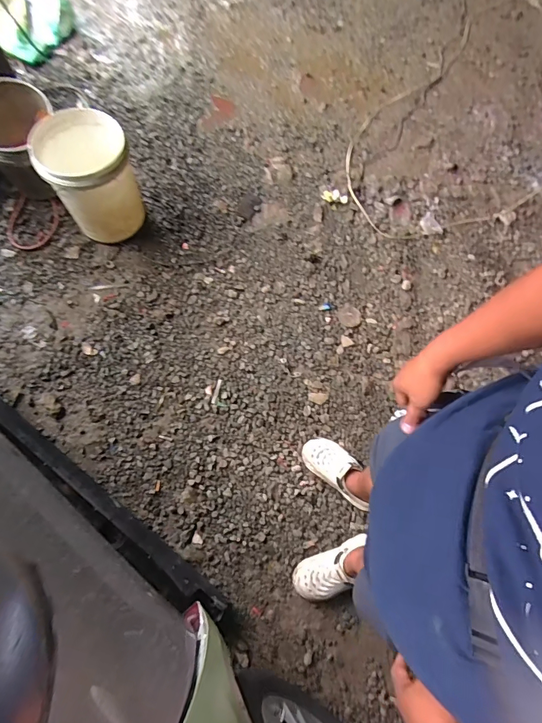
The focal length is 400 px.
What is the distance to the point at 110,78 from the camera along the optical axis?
6.029 feet

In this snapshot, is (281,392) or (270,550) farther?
(281,392)

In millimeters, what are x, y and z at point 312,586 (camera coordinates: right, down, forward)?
(126, 676, 1196)

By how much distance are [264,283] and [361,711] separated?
4.618 ft

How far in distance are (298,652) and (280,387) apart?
0.818 meters

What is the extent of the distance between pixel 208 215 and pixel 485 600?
1617 millimetres

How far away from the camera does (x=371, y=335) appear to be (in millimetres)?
1509

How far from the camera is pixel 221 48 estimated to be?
1.914 m

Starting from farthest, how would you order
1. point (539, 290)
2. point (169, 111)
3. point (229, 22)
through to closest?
point (229, 22)
point (169, 111)
point (539, 290)

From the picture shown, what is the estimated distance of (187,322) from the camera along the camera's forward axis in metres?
1.507

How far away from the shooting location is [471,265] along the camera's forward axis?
1.627m

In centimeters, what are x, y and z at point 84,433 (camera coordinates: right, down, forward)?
(-64.4, 24.9, 137.5)

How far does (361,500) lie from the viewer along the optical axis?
50.35 inches

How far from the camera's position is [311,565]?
1232 mm

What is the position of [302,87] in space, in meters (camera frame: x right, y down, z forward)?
(0.146, -1.262, 1.834)

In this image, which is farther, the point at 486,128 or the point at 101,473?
the point at 486,128

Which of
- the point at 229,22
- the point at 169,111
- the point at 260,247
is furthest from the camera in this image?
the point at 229,22

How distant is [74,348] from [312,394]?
888mm

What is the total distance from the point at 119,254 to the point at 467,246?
141.4 centimetres

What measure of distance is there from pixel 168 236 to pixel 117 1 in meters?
1.407

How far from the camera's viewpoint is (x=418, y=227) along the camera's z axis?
1647 millimetres

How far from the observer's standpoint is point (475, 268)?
1.622 meters
